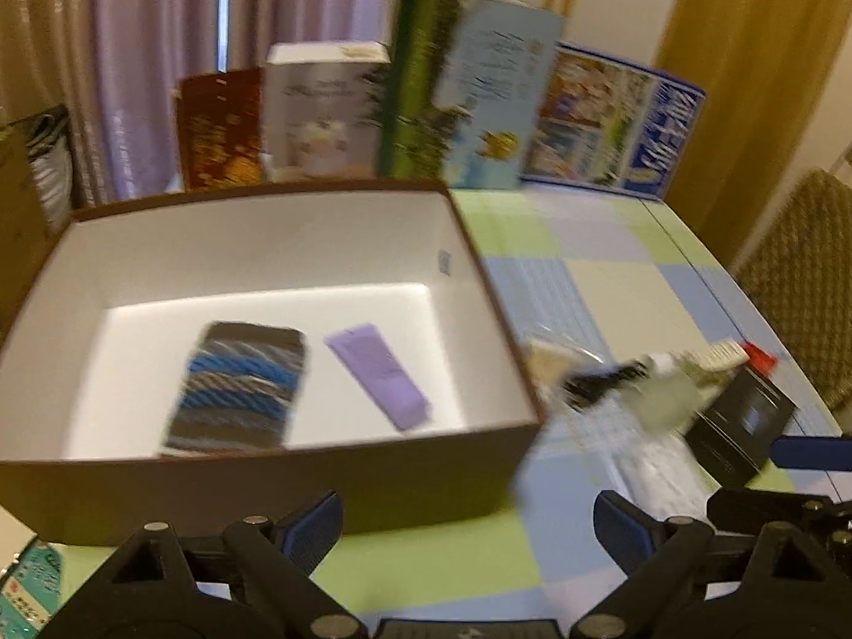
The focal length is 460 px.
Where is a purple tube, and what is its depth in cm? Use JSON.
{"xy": [380, 377], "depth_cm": 33.9}
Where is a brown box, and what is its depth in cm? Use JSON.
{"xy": [267, 472], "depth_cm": 19.2}
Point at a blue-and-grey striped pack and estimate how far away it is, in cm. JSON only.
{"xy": [240, 389], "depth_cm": 30.2}
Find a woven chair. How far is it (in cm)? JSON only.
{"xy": [842, 285], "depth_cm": 72.0}
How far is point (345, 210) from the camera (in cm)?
35.5
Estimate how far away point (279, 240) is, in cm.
36.0
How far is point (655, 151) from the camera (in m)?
0.63
